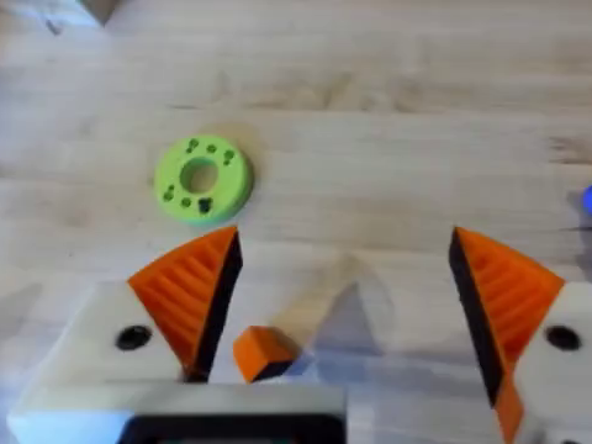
Q1. Depth difference? the spot at pixel [222, 176] vs. the spot at pixel [264, 354].
A1. 3.2 inches

Q2. Depth difference? the spot at pixel [6, 400] vs. the spot at pixel [559, 209].
A2. 2.3 inches

Q3. Looking at this photo, what's the depth of the spot at pixel [213, 189]?
A3. 16.6 inches

Q4. What's the depth to the spot at pixel [241, 190]?
A4. 16.4 inches

Q5. Report the point-to-point distance between the spot at pixel [264, 354] and the spot at pixel [222, 176].
A5. 6.6 inches

